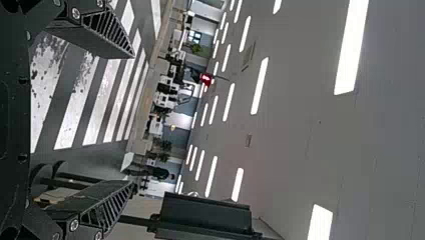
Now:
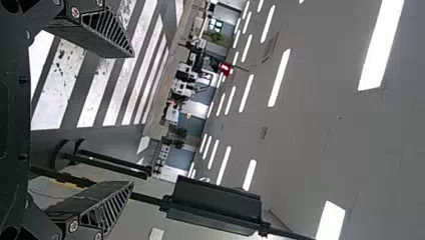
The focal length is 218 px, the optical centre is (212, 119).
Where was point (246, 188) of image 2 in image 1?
[234, 198]
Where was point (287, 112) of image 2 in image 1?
[269, 119]
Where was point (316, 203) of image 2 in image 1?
[303, 207]
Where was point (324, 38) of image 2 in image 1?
[299, 46]
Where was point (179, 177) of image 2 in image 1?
[166, 193]
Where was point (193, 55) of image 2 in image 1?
[174, 67]
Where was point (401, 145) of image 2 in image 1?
[378, 145]
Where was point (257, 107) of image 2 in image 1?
[240, 115]
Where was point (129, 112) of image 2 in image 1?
[111, 129]
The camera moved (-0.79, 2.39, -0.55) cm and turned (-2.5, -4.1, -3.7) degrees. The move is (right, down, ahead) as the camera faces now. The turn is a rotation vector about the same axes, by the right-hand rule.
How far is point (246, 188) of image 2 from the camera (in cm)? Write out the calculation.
Same point in image 1: (234, 198)
Lens distortion: small
Corrected for the turn = (234, 198) rotated by (2.5, 4.1, 3.7) degrees = (245, 190)
Parallax in y = 190 - 188 = 2 px, too small to triangulate
Estimated depth: about 434.0 cm
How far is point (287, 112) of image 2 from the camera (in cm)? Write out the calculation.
Same point in image 1: (269, 119)
Lens distortion: small
Corrected for the turn = (269, 119) rotated by (2.5, 4.1, 3.7) degrees = (286, 114)
Parallax in y = 114 - 112 = 2 px, too small to triangulate
Estimated depth: about 369.7 cm
